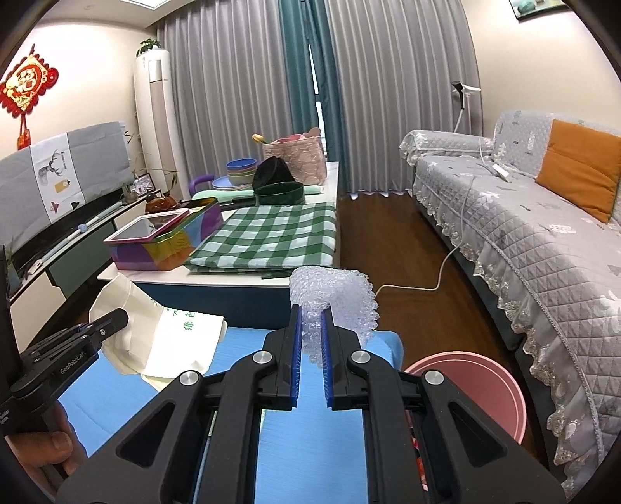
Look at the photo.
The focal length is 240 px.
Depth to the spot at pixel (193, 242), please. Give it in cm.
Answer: 47.0 cm.
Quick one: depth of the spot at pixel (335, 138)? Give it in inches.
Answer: 72.6 in.
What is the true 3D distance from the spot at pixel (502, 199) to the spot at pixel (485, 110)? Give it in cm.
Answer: 166.5 cm.
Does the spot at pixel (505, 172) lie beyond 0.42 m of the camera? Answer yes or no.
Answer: Yes.
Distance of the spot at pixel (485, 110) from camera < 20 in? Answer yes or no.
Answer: No.
